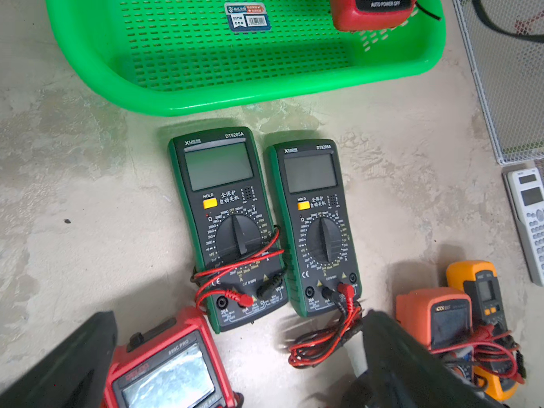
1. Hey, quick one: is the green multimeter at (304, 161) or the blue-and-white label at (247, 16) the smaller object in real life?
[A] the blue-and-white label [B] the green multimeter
[A]
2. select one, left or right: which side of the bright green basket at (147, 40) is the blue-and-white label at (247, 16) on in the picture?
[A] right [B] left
[A]
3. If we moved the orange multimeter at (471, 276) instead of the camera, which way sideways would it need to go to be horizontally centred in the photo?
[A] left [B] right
[A]
